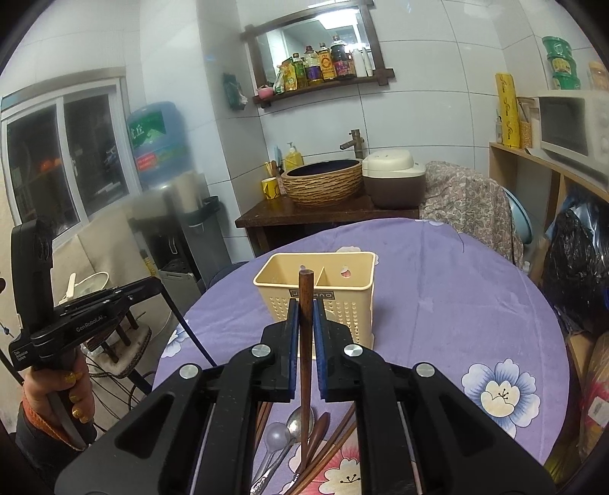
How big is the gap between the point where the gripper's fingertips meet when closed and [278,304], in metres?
0.165

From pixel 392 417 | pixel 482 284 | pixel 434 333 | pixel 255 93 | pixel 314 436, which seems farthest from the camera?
pixel 255 93

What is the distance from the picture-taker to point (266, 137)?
4.210 ft

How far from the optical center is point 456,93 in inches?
32.19

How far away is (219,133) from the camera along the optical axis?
93.4cm

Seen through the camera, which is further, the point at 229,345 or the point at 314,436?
the point at 229,345

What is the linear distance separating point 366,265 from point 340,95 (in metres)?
1.112

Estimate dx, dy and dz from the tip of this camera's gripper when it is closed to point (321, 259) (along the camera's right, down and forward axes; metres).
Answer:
(0.020, -0.017, 0.187)

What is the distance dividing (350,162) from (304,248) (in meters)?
0.635

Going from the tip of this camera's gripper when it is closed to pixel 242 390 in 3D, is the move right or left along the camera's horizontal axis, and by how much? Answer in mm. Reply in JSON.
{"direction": "left", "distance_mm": 19}

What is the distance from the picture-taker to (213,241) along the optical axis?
3.775 feet

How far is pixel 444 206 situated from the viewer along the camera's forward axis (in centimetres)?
71.8

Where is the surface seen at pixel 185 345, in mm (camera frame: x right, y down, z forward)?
(-242, 201, 396)

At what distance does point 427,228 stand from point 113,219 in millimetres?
1330

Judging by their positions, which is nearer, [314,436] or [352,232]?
[314,436]

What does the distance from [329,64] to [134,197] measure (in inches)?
47.06

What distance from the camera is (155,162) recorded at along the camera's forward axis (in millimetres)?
849

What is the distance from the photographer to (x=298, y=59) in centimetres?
93.2

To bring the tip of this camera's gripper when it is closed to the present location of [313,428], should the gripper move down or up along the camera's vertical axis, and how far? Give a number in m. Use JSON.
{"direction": "down", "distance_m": 0.191}

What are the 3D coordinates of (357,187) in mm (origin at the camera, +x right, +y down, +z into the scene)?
(217, -243, 935)

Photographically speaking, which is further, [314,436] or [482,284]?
[482,284]

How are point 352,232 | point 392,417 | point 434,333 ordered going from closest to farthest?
point 392,417 → point 434,333 → point 352,232

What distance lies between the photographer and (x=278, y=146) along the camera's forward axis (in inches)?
50.74

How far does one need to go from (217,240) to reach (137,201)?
1.572ft

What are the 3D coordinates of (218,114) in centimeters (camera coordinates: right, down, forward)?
(-40.2, -61.1, 91.1)

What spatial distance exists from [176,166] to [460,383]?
121.3 centimetres

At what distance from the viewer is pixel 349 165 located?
109.4 centimetres
